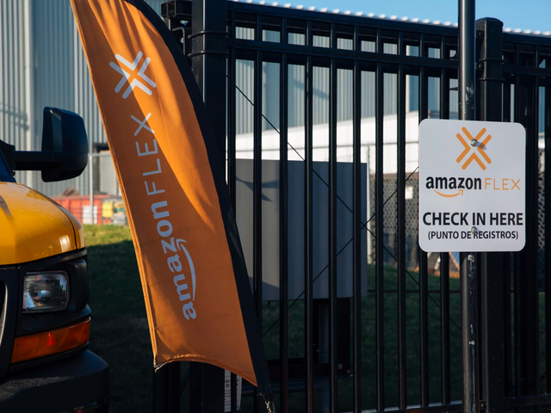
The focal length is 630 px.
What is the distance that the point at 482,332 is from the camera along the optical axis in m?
4.70

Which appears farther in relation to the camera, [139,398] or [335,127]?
[139,398]

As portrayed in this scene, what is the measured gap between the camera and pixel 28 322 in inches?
106

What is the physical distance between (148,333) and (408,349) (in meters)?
3.08

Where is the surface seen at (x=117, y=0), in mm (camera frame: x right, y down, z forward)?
(-878, -1146, 3493)

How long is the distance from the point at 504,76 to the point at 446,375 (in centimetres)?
236

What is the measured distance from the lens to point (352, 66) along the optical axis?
4.43 m

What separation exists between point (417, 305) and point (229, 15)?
6.80m

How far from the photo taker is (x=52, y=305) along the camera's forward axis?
281 cm

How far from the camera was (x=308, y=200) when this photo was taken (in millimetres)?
4189

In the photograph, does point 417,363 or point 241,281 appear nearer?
point 241,281

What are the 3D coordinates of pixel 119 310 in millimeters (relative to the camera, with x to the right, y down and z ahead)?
(-2049, 1360, 8239)

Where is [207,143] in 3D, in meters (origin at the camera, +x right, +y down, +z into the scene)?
(-0.39, -0.36, 3.62)

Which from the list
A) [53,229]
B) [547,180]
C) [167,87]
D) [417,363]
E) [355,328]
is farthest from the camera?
[417,363]

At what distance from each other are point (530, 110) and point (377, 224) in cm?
174

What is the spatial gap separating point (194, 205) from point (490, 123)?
1822 mm

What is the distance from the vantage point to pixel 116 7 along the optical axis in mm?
3483

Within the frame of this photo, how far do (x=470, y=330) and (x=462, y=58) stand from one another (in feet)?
5.35

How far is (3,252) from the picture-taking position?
8.49 ft

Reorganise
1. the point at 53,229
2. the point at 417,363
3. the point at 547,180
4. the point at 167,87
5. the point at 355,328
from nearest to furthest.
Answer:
the point at 53,229 < the point at 167,87 < the point at 355,328 < the point at 547,180 < the point at 417,363

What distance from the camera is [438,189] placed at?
12.1 ft

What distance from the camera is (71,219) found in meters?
3.06

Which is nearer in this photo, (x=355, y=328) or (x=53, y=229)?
(x=53, y=229)
